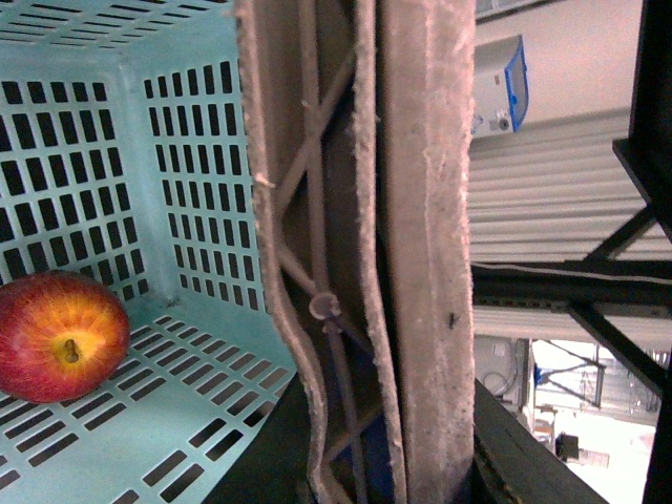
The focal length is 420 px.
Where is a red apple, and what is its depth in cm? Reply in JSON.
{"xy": [58, 337], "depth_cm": 23.5}
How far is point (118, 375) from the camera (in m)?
0.28
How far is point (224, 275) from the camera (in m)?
0.33
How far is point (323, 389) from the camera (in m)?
0.07
